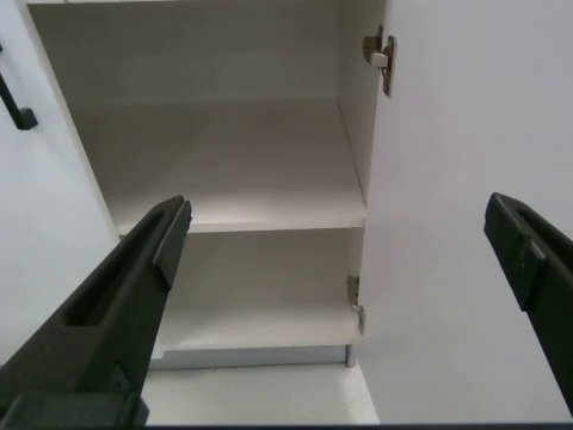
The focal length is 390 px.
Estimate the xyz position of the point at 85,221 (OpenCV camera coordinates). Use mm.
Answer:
(-288, 10, 575)

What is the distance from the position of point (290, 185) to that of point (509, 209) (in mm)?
508

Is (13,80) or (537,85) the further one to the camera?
(13,80)

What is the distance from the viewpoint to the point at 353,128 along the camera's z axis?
645 mm

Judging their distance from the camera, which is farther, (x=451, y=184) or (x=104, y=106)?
(x=104, y=106)

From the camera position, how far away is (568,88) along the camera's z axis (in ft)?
0.627

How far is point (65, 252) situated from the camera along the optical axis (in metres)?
0.616

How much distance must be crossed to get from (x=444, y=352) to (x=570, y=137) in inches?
9.82

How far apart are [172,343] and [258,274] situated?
8.03 inches

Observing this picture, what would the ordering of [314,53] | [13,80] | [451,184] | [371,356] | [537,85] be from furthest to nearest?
[314,53] > [371,356] > [13,80] > [451,184] > [537,85]

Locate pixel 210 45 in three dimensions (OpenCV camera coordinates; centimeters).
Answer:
(-15.7, -35.0, 81.7)

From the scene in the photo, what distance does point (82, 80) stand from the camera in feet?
2.868

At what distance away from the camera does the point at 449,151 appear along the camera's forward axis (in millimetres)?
318

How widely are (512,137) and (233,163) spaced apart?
48.7 cm

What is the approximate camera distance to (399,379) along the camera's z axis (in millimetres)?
507

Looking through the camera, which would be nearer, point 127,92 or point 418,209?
point 418,209

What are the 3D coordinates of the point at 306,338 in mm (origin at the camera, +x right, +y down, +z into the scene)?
(36, 232, 729)

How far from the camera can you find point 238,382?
2.569 ft

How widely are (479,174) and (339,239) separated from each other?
56.6 centimetres

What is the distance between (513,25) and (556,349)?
0.705 feet

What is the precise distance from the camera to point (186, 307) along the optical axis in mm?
764

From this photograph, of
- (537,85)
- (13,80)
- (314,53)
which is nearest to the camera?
(537,85)

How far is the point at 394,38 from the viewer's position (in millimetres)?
391
